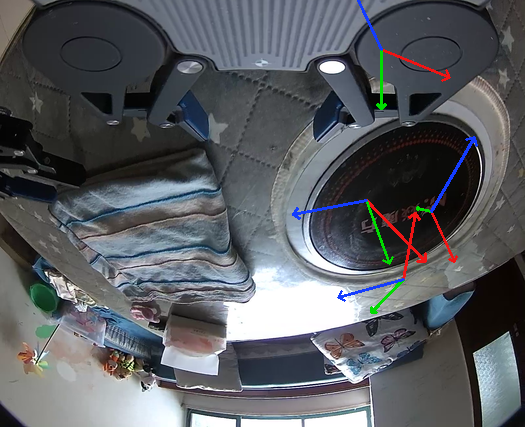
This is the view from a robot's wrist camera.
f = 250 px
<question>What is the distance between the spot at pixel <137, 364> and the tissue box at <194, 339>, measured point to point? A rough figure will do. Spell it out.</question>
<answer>Two hundred centimetres</answer>
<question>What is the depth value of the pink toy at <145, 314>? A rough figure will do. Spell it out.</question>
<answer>Forty-one centimetres</answer>
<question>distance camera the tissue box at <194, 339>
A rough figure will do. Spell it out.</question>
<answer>Forty-one centimetres</answer>
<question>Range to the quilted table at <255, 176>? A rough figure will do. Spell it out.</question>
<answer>Twenty-one centimetres</answer>
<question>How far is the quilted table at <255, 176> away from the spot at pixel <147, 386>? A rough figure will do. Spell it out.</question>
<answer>Two hundred fifty-six centimetres</answer>
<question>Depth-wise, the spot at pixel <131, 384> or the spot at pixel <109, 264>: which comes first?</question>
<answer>The spot at pixel <109, 264></answer>
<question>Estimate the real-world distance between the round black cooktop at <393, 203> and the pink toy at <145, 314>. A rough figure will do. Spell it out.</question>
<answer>Forty-seven centimetres</answer>
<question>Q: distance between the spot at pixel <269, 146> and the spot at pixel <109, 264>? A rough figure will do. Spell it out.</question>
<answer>Twenty-five centimetres</answer>
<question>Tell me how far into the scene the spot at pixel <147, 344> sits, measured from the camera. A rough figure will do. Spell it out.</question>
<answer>One hundred seventy-eight centimetres</answer>
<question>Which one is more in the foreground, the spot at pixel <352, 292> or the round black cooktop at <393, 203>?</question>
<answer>The round black cooktop at <393, 203></answer>
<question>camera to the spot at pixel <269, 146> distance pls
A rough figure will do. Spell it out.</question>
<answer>Nineteen centimetres</answer>
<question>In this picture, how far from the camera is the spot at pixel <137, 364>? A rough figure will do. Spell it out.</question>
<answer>One hundred sixty-two centimetres</answer>
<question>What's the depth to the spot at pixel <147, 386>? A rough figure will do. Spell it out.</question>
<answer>One hundred sixty-two centimetres</answer>
